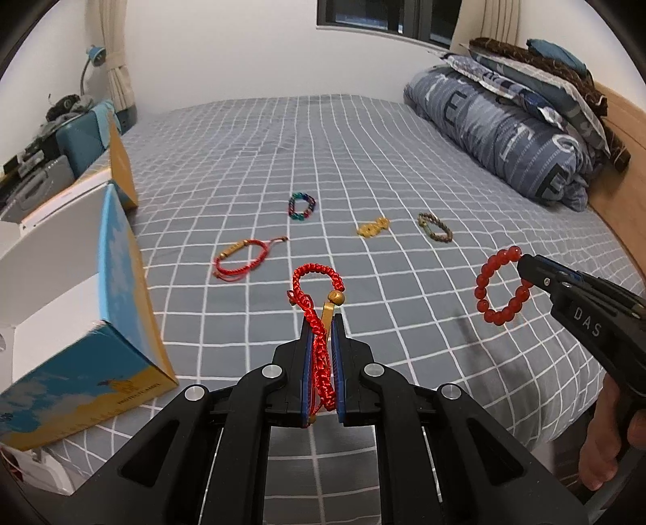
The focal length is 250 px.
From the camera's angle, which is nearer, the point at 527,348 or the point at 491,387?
the point at 491,387

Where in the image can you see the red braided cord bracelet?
(317, 291)

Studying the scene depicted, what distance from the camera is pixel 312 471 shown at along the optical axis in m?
0.141

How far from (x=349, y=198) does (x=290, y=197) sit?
4.10 inches

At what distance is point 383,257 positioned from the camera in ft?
1.024

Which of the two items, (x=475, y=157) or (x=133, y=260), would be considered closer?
(x=133, y=260)

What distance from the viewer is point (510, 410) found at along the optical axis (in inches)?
6.39

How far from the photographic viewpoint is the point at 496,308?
26.1 cm

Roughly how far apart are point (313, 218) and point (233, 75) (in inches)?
41.15

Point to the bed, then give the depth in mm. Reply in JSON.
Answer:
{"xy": [404, 162], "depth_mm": 605}

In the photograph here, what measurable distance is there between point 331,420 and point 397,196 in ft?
1.309

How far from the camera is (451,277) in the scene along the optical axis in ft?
0.965

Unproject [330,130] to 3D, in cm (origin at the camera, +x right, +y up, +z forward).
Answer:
(3.3, 46.0, 76.1)

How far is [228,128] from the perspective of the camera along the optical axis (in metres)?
0.774

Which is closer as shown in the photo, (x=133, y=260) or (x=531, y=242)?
(x=133, y=260)

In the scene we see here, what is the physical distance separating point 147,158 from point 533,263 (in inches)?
37.12

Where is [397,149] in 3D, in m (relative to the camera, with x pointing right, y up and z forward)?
(0.233, 0.352, 0.675)

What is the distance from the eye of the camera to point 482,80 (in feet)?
1.796

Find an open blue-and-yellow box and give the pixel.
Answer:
[81,343]

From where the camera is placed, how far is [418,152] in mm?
679
